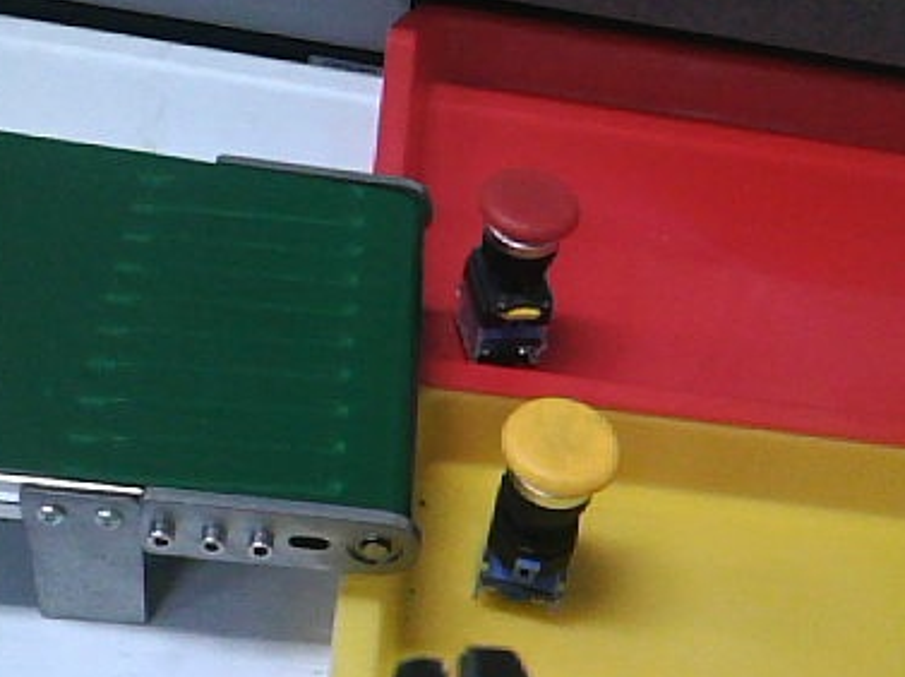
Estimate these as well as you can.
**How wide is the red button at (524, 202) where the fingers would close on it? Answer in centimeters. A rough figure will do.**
4 centimeters

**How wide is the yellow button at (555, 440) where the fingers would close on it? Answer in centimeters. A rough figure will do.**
4 centimeters

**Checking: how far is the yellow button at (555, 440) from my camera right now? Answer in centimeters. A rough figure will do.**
36 centimeters

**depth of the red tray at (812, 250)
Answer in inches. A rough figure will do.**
22 inches

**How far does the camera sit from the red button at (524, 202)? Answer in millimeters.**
435 millimeters

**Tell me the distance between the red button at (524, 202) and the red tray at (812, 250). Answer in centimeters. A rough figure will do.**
20 centimeters

